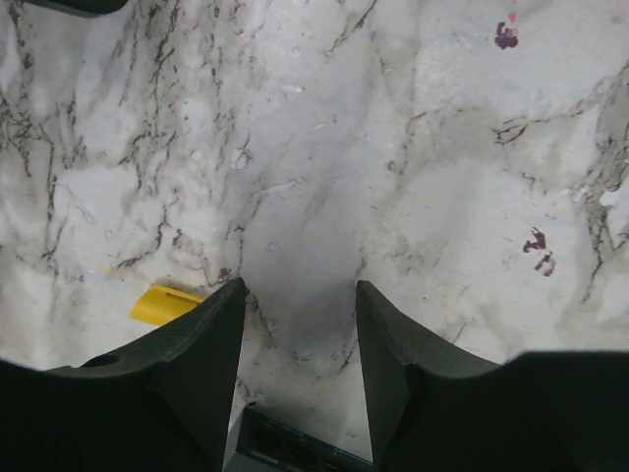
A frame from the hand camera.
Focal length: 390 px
[INFO] more distant of pixel (537, 240) / pixel (157, 330): pixel (537, 240)
[INFO] estimated depth of pixel (220, 211): 14.5cm
[INFO] pixel (150, 229) depth (from camera): 14.5cm
[INFO] depth order pixel (193, 376) vs pixel (64, 353) - farther: pixel (64, 353)
[INFO] pixel (232, 134) distance from lens: 13.9cm
[INFO] pixel (157, 330) distance from pixel (232, 134): 7.6cm
